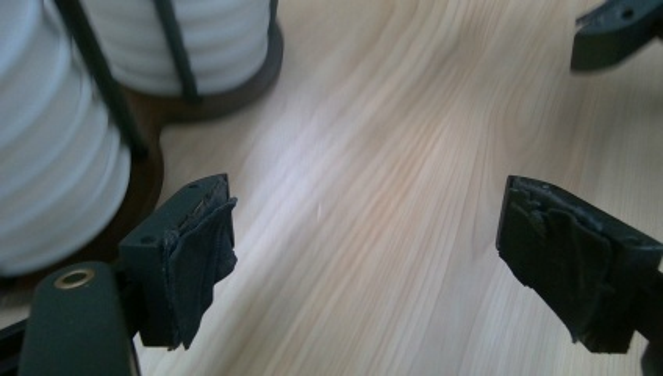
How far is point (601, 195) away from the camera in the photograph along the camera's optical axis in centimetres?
23.7

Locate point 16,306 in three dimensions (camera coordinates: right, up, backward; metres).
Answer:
(-0.099, -0.037, -0.106)

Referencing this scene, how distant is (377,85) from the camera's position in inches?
8.88

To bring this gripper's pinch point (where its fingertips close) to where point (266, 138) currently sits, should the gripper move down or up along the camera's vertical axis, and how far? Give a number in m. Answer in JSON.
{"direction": "up", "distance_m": 0.029}

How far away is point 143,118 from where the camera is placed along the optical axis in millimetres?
159

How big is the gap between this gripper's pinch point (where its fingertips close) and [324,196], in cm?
6.7

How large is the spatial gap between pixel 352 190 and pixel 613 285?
12.6 cm

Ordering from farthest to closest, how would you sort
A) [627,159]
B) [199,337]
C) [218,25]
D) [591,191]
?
[627,159], [591,191], [218,25], [199,337]

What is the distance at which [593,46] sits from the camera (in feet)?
0.637

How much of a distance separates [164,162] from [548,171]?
0.240 meters

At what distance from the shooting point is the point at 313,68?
217 mm

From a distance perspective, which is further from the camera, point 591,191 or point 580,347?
point 591,191

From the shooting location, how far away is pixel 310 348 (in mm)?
142

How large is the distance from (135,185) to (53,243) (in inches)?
1.54

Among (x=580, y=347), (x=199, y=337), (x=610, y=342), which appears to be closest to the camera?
(x=610, y=342)

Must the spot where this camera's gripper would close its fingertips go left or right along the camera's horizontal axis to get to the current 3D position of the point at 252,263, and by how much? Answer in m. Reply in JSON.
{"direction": "left", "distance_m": 0.045}

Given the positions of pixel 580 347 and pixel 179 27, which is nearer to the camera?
pixel 179 27

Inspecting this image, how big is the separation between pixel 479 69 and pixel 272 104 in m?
0.171

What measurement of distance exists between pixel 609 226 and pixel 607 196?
0.217 metres

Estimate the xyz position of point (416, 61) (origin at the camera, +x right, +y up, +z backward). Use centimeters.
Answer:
(6.2, 9.2, -24.8)

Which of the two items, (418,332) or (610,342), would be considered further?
(418,332)

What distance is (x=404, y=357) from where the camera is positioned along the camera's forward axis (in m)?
0.150

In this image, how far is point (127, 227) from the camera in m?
0.139

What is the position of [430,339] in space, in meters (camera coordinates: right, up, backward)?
(0.046, -0.070, -0.158)

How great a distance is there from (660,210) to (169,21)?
1.101 ft

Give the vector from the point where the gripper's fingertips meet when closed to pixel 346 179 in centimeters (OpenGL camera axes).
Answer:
(-0.2, 0.7, -7.4)

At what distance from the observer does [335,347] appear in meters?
0.145
